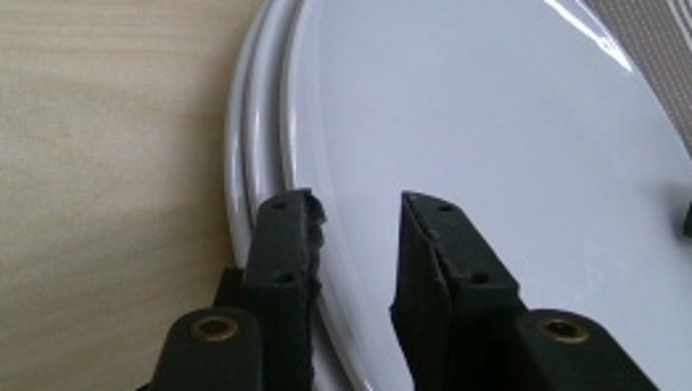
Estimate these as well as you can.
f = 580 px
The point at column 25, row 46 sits 4.8 in from the camera.
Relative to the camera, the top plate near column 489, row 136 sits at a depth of 7.8 in.
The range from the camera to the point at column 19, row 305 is 4.1 in.
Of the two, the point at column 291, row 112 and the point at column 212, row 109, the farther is the point at column 212, row 109.
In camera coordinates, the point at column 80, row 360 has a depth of 4.2 in.
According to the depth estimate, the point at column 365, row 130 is 6.4 in from the camera.
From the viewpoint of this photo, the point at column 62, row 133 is 4.7 in away.
